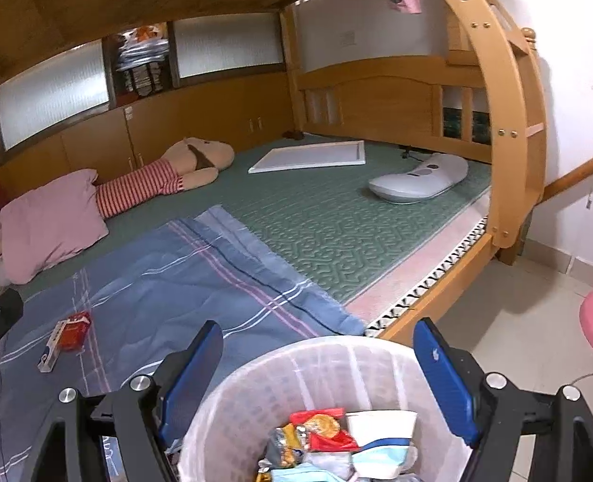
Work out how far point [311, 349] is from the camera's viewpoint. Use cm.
Roughly 30.6 centimetres.
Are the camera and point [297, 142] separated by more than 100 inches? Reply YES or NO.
NO.
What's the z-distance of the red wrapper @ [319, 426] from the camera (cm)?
Roughly 30.0 centimetres.
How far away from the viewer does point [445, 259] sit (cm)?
Roughly 53.5 centimetres.
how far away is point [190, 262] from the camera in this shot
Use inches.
Roughly 25.2 inches.
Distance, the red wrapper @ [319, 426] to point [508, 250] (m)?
Roughly 1.080 metres.
